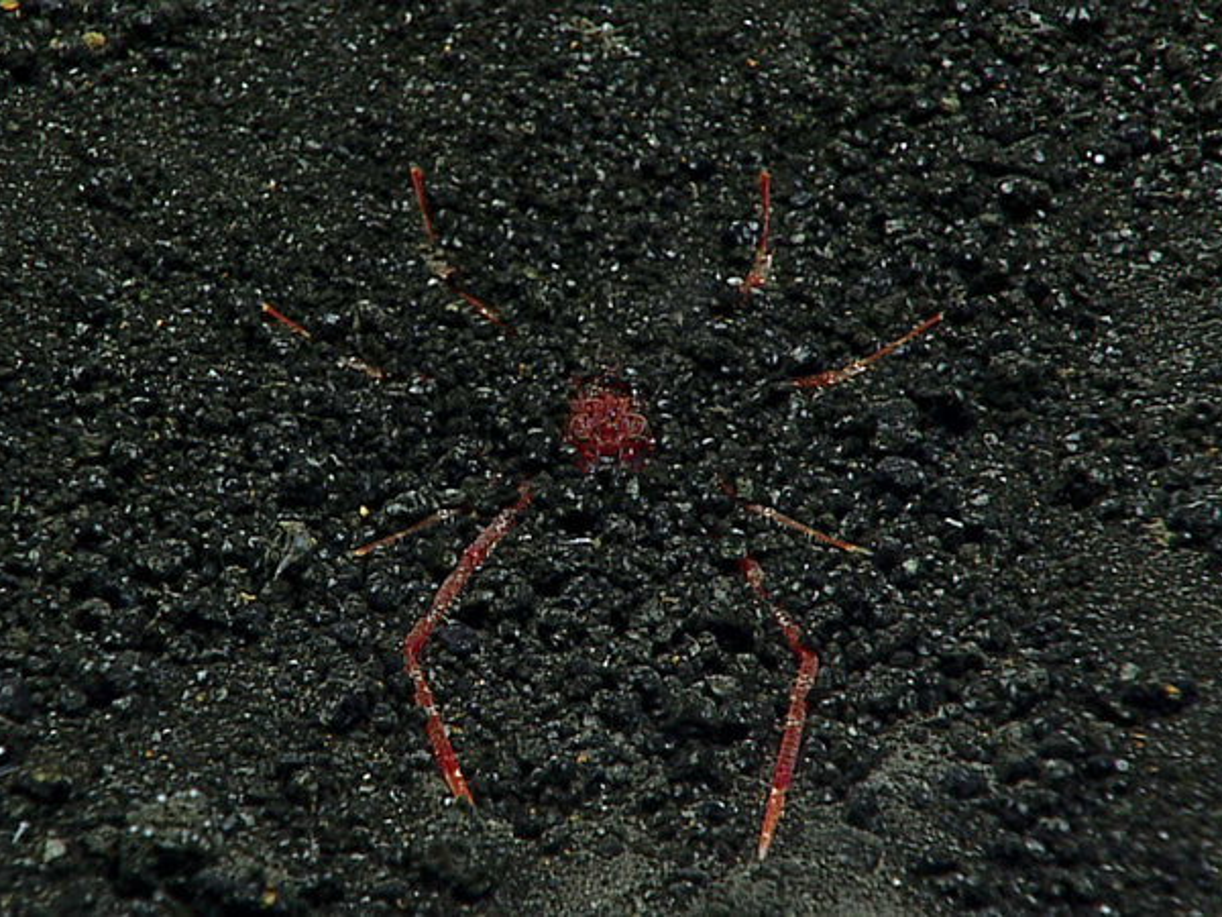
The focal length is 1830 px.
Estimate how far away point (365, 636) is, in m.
0.364
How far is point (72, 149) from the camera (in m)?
0.413
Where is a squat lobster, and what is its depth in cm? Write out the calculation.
Position in the image: (612, 447)
Edges: (416, 166), (758, 856)
Apparent size = sqrt((758 - 416)**2 + (856 - 166)**2) = 770 px
Physical size ~ 16.0 cm
Depth = focal length * physical size / apparent size = 1830 * 16.0 / 770 = 38.0 cm
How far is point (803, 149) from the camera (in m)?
0.412
